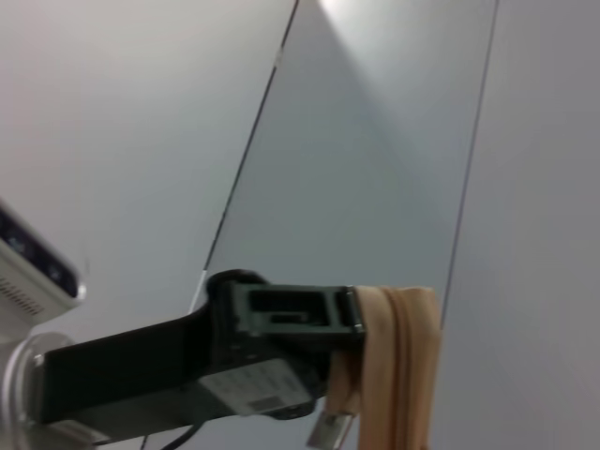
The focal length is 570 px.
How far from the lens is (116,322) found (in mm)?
801

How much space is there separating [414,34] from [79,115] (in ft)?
1.70

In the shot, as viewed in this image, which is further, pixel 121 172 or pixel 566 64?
pixel 121 172

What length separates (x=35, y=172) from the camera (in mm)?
734

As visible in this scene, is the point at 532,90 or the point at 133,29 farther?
the point at 133,29

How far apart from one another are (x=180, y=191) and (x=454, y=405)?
528 millimetres

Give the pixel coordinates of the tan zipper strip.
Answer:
[397, 374]

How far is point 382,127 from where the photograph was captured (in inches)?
33.19

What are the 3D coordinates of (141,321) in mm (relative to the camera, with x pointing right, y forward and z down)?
(-240, 830, 138)

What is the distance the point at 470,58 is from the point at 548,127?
185 mm

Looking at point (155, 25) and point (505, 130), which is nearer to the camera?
point (505, 130)

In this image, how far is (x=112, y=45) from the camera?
83.6cm

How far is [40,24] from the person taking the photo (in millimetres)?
756

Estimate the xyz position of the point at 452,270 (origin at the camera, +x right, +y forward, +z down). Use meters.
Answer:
(0.169, 0.659, 0.051)

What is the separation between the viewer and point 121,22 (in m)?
0.85

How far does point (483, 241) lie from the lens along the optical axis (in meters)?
0.66

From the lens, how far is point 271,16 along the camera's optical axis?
1.09m

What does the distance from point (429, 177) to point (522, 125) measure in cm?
12.7
